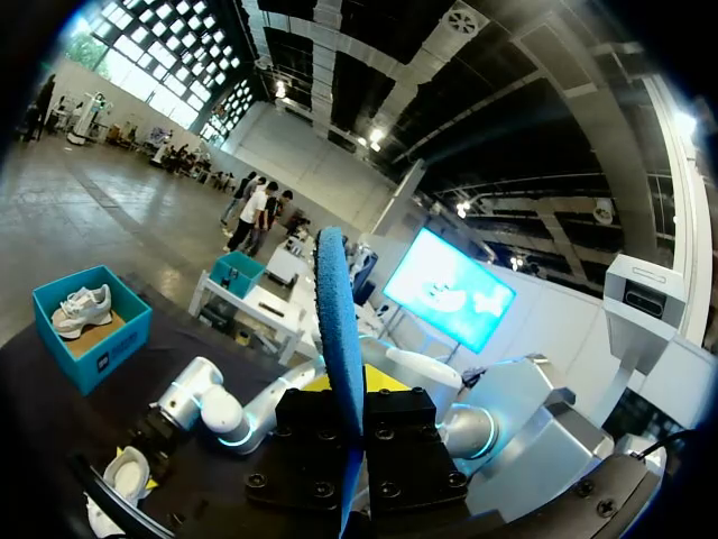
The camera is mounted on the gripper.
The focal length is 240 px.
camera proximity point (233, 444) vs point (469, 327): point (233, 444)
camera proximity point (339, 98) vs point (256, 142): point (339, 98)
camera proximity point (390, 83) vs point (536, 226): point (390, 83)
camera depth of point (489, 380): 0.47 metres
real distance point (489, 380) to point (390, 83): 5.55 metres
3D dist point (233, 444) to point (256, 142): 9.10 metres
